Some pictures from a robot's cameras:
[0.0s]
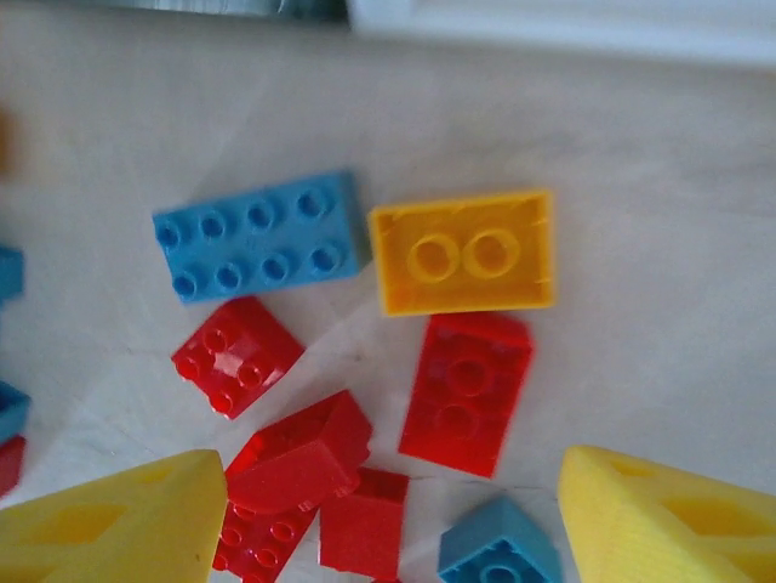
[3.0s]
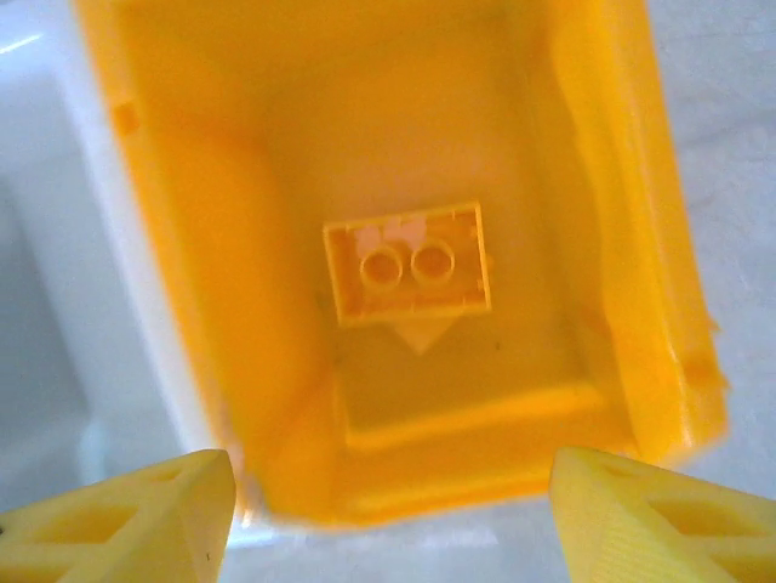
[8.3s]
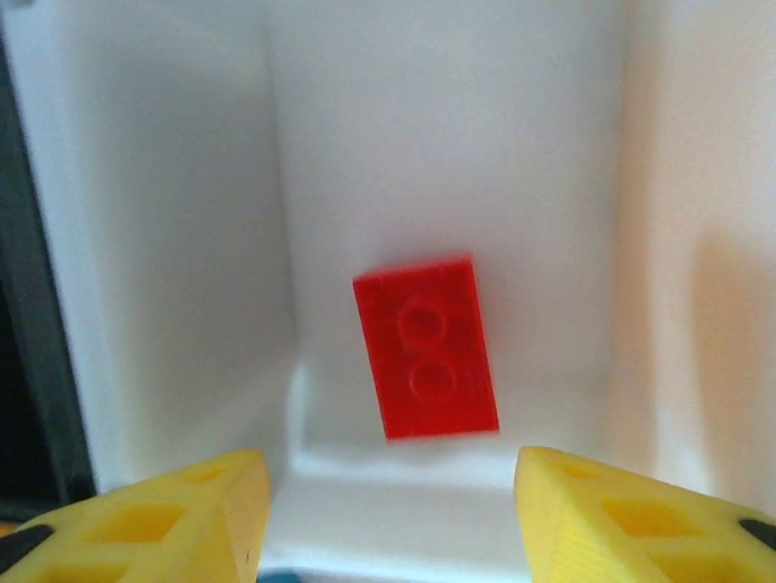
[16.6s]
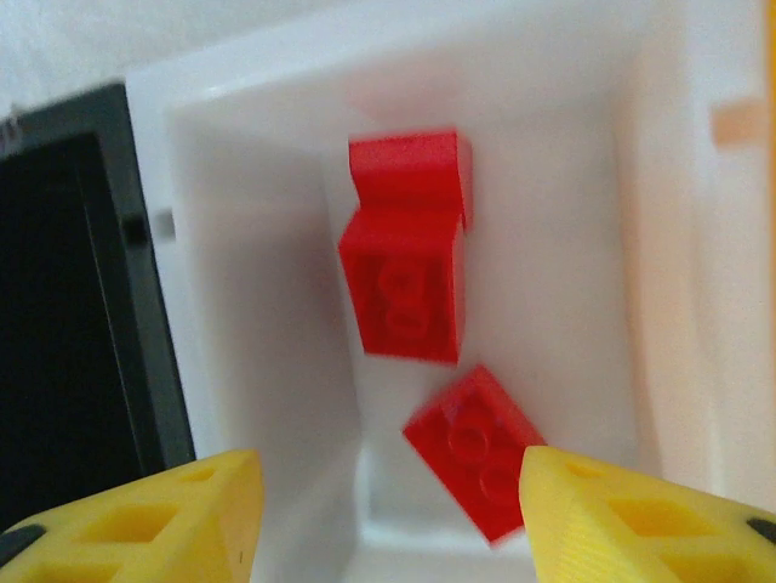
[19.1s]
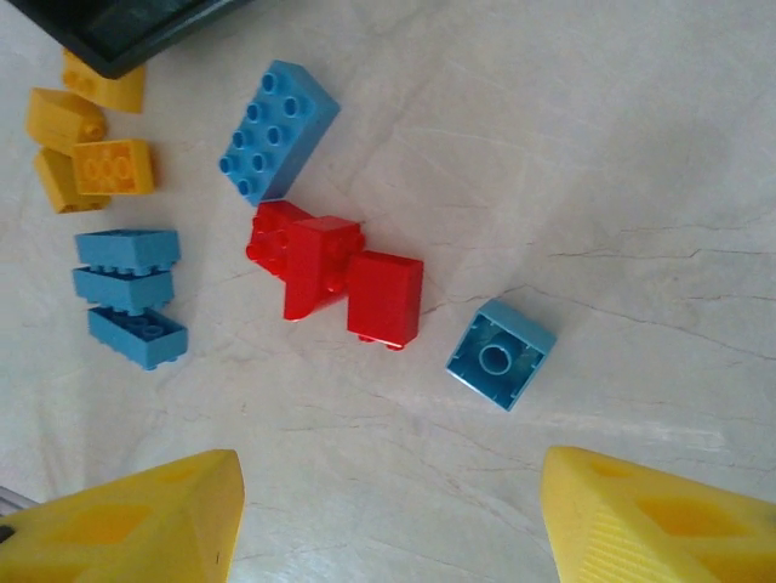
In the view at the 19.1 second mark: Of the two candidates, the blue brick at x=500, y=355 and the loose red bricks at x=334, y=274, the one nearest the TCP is the blue brick.
